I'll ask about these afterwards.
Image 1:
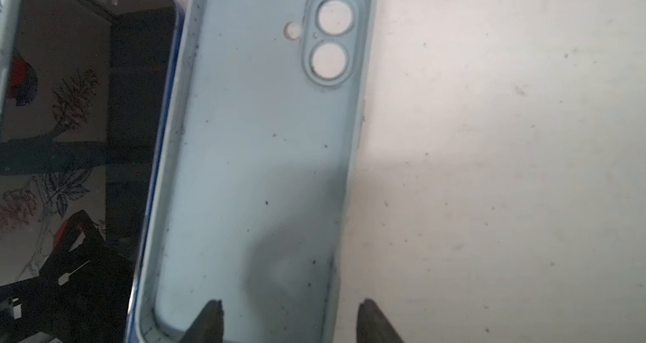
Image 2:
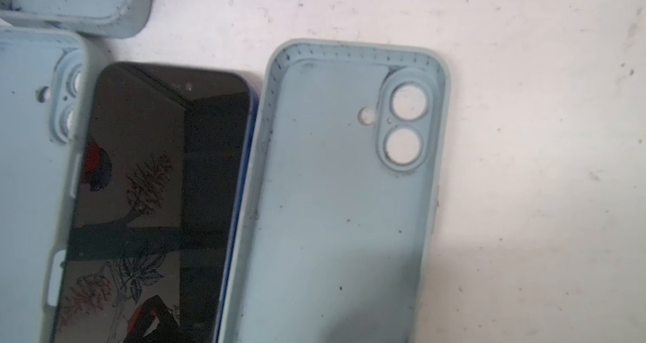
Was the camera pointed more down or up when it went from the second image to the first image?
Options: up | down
down
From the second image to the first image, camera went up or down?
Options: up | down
down
